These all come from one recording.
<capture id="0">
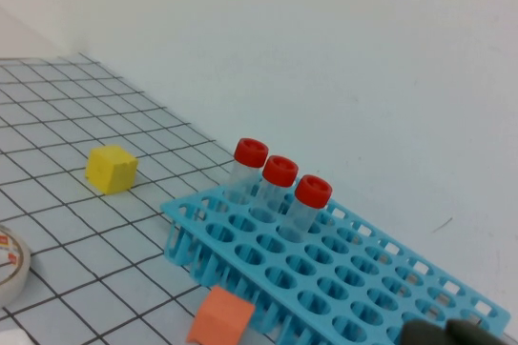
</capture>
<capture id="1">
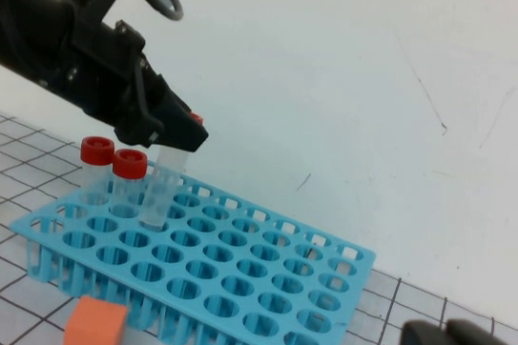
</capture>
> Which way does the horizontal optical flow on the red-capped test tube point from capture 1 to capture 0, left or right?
right
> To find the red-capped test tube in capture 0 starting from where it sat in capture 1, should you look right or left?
right
